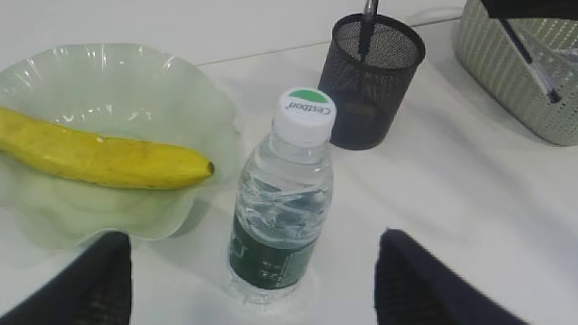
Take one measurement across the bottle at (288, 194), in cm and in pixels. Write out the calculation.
Real size ≈ 5.7 cm
Edges: (237, 187), (330, 201)
Size in pixels = √((330 - 237)² + (201 - 187)²) = 94 px
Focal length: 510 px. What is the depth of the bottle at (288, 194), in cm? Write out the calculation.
Depth = focal length × real size / size in pixels = 510 × 5.7 / 94 = 30.9 cm
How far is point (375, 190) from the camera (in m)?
0.473
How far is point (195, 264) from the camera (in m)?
0.398
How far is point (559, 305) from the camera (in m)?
0.413
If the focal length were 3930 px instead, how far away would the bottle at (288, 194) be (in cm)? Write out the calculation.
Depth = focal length × real size / size in pixels = 3930 × 5.7 / 94 = 238.3 cm
